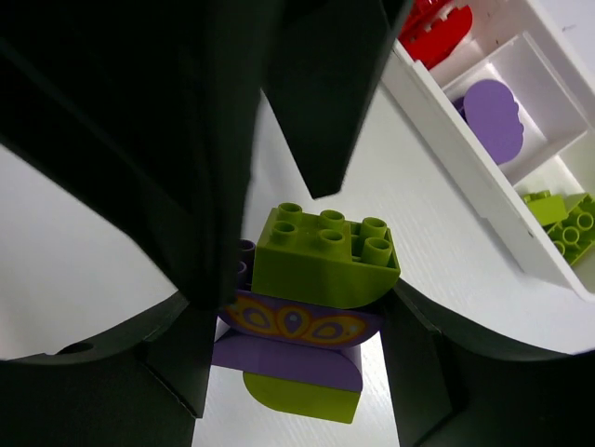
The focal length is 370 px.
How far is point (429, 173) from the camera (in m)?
0.296
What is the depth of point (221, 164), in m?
0.061
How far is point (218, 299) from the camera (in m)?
0.092
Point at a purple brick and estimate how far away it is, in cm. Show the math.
Pixel: (493, 122)
Endpoints: (472, 85), (520, 151)
Span in the image = sqrt((520 - 472)**2 + (151 - 85)**2) = 82 px
Physical span ~ 6.0 cm
Distance from the camera = focal length * physical span / span in the image = 370 * 6.0 / 82 = 27.1 cm
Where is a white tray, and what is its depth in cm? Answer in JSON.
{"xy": [465, 158], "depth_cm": 25.9}
